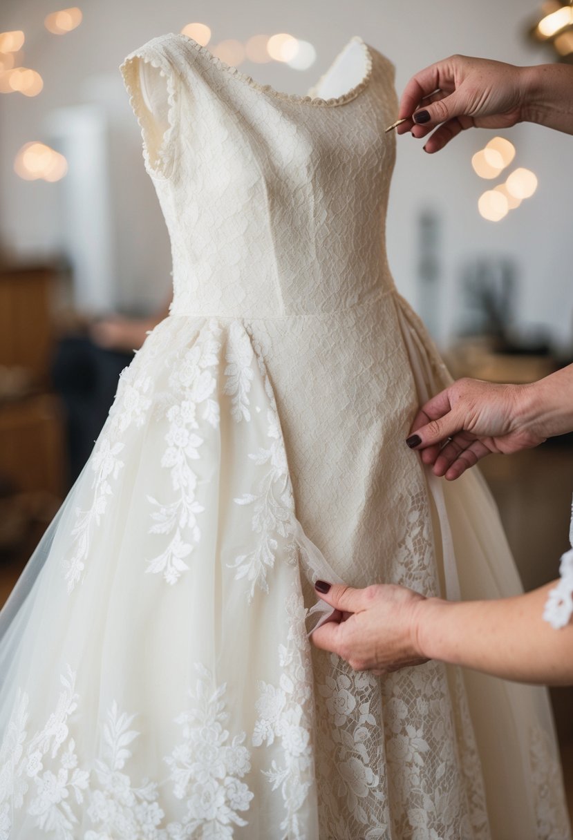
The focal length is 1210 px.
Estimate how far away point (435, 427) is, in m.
1.583
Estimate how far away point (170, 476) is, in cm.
147.5
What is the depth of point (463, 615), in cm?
138.7
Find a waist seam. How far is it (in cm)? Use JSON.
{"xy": [284, 317], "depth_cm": 153.0}
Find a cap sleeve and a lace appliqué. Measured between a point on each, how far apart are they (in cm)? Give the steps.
Cap sleeve: at (153, 107), depth ≈ 148.8 cm
Lace appliqué: at (269, 483), depth ≈ 147.6 cm
Difference in the image plane ≈ 48.6 cm
Depth difference = 148.8 − 147.6 = 1.2 cm
Straight-line distance = √(difference in the image plane² + depth difference²) = √(48.6² + 1.2²) = 48.6 cm
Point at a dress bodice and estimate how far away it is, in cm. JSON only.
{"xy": [266, 179], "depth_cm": 148.4}
